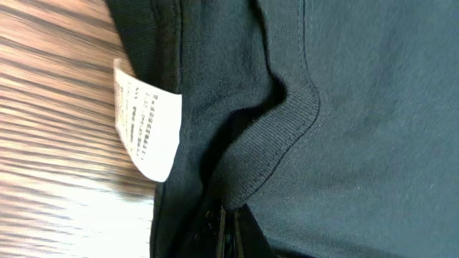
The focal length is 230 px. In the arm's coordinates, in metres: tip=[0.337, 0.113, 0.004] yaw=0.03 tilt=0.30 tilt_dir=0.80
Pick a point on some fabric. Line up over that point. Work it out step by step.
Fabric: at (314, 81)
Going straight down, the gripper lands at: (220, 191)
Gap right in the image ≈ 0.048 m
Gap up in the image ≈ 0.052 m
Image right, in the arm's axes = (cos(yaw), sin(yaw)) = (cos(0.03), sin(0.03)) = (1.000, 0.030)
Image up, in the arm's axes = (-sin(yaw), cos(yaw)) = (-0.030, 1.000)
Move = gap right × image right + gap up × image up = 0.048 × (1.000, 0.030) + 0.052 × (-0.030, 1.000) = (0.046, 0.053) m
New position = tip + move = (0.337, 0.113) + (0.046, 0.053) = (0.383, 0.166) m
Length of the move = √(0.046² + 0.053²) = 0.070 m
Lined up to begin with (within 0.02 m)? 0.070 ≥ 0.02, so no
